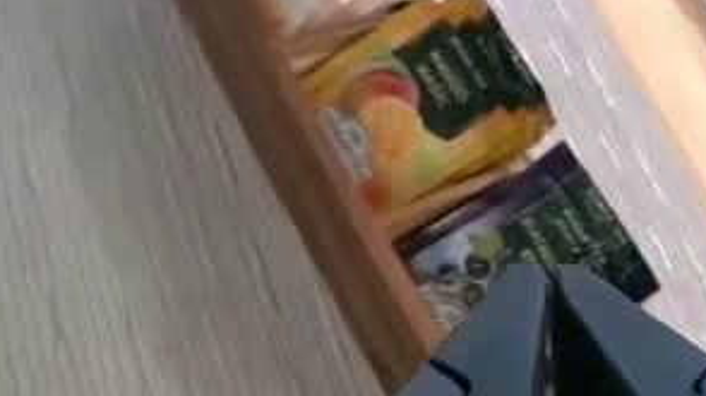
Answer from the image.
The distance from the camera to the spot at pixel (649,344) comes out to 7.6 cm.
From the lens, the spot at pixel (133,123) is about 31.5 cm away.
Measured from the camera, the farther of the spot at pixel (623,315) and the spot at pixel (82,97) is the spot at pixel (82,97).
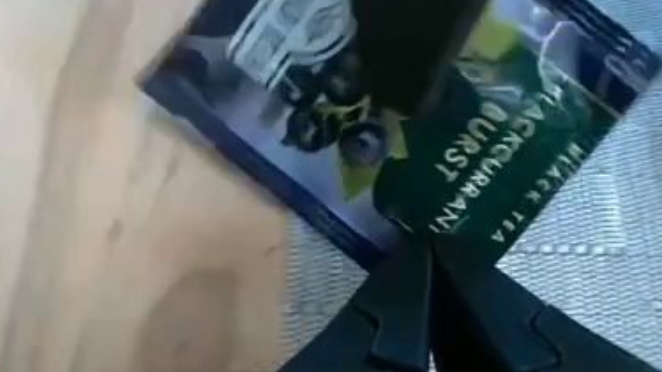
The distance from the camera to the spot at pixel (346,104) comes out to 10.8 cm.
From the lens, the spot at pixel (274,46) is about 10.9 cm away.
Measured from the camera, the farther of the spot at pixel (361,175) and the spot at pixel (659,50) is the spot at pixel (659,50).
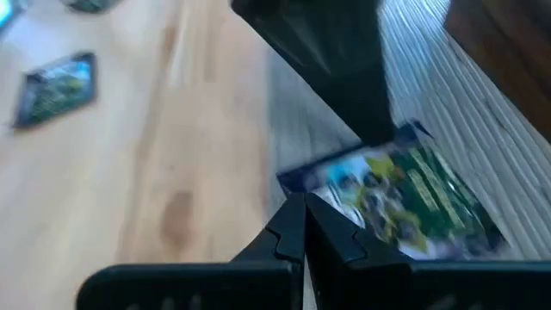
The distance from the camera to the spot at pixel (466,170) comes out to 13.7 cm.
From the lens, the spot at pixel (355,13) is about 10.1 cm away.
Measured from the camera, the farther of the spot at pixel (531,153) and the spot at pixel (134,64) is the spot at pixel (134,64).
